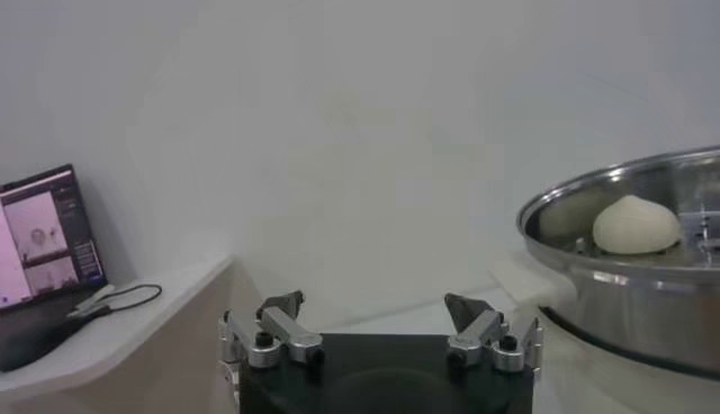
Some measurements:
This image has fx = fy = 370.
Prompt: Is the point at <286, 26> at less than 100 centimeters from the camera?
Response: yes

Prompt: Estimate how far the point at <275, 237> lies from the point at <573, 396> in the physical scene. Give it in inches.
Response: 21.2 inches

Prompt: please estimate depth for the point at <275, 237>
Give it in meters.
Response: 0.720 meters

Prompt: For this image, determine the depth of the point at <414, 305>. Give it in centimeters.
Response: 71.1 centimeters

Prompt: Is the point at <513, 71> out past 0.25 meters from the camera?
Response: yes

